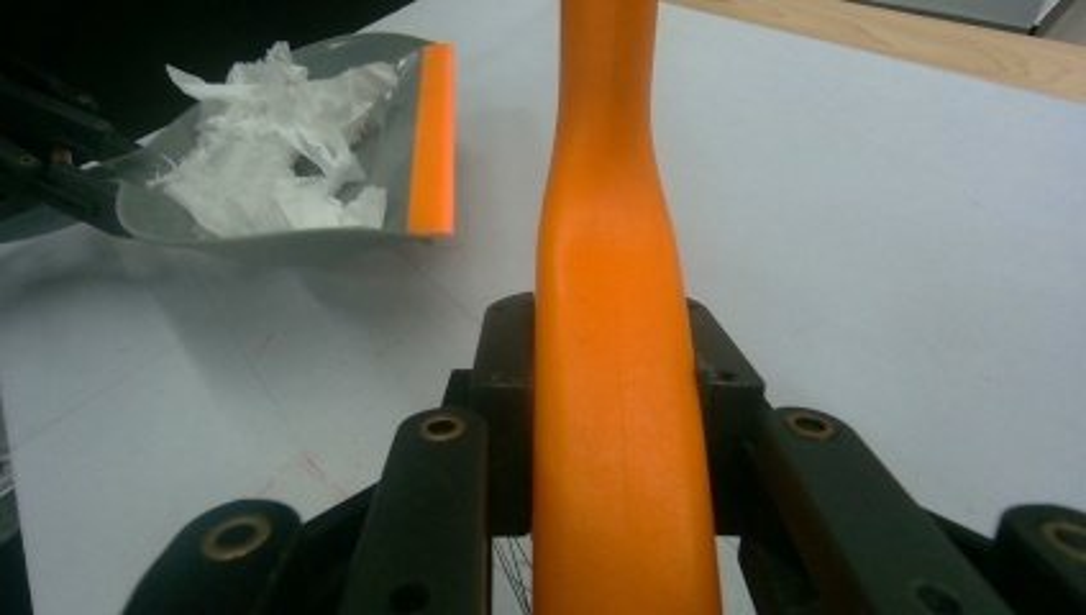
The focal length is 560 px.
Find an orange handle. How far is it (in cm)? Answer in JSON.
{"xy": [623, 506], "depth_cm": 6.9}
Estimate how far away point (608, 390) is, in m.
0.08
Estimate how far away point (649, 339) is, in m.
0.08
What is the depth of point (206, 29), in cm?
46.3
